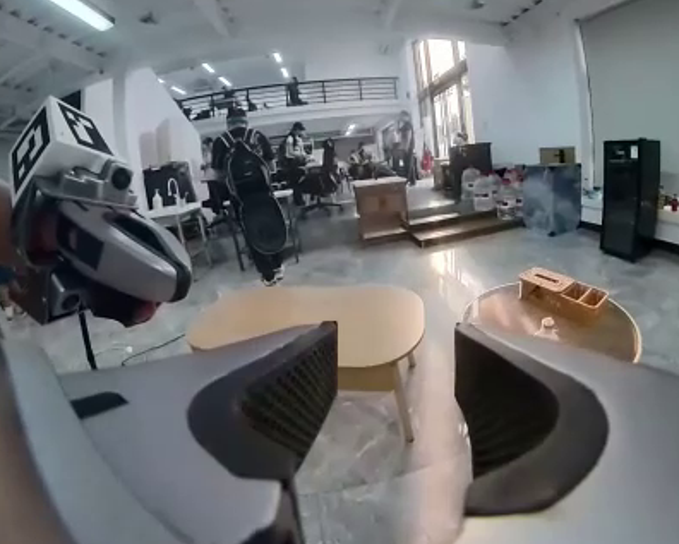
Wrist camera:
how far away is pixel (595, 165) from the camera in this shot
The depth is 2.07 meters.

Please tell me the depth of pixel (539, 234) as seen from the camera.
Pixel (539, 234) sits about 2.59 meters away.

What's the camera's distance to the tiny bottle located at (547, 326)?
Its depth is about 0.63 meters.

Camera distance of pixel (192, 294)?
Roughly 2.73 meters from the viewpoint.

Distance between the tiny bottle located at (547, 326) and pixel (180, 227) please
I get 3.33 meters.

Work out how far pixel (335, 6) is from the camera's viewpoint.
Estimated at 2.14 meters.

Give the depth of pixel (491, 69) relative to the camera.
I'd estimate 3.07 meters.

